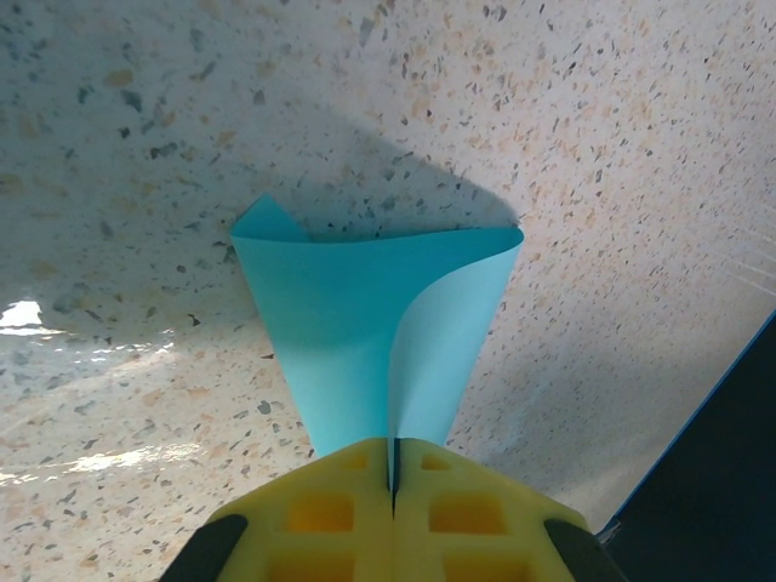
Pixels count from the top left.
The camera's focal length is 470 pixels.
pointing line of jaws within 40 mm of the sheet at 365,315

Yes

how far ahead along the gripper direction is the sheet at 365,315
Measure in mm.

31 mm

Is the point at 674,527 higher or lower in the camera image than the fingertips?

Lower

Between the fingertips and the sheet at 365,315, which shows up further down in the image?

The fingertips

